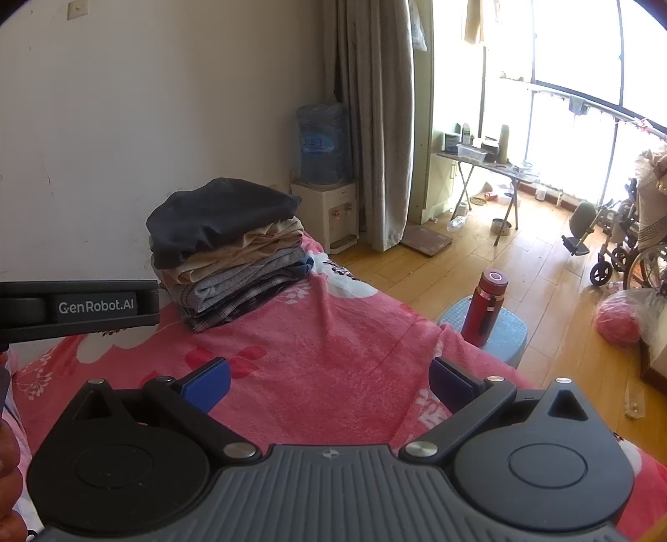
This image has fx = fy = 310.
| the point at x=404, y=128 camera range | 1.18 meters |
| the point at x=200, y=224 depth (from camera) | 0.40 meters |
| larger camera distance the point at x=491, y=225 or the point at x=232, y=128 | the point at x=491, y=225 |
| depth to the point at x=299, y=134 | 1.26 meters |
| lens-to-point at x=284, y=34 distance | 1.02 meters |
